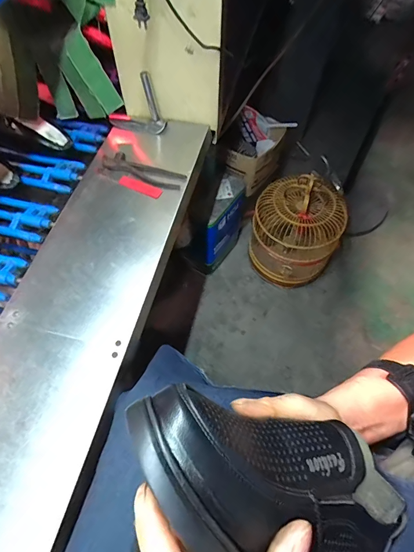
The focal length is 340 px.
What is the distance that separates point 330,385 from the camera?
1277mm

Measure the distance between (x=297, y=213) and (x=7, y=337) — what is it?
1.00 m

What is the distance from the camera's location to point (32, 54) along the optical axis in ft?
2.45

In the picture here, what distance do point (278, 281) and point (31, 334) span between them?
1.10 m

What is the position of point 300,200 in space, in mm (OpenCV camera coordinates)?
(363, -294, 1311)

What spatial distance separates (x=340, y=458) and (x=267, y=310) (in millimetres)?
1191

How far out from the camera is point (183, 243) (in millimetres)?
1167

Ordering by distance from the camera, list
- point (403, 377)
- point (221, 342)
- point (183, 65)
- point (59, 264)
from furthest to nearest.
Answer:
point (221, 342), point (183, 65), point (59, 264), point (403, 377)

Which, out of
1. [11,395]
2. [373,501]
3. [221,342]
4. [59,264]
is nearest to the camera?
[373,501]

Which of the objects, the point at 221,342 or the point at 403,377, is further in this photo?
the point at 221,342

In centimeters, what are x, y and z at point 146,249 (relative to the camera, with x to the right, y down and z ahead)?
(-11.7, -5.3, 65.9)

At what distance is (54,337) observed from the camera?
0.56 m

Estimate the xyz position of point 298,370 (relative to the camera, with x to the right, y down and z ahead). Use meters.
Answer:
(0.353, 0.364, 1.298)

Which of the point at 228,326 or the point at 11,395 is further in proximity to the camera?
the point at 228,326

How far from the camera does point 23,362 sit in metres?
0.54

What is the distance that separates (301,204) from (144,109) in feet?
2.30

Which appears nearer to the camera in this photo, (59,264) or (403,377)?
(403,377)

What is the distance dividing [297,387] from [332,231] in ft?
1.97

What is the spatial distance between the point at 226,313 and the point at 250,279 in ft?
0.66

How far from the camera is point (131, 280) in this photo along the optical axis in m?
0.62

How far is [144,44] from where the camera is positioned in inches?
27.92

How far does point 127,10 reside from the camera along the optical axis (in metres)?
0.66

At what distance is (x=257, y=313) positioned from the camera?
1.43 meters
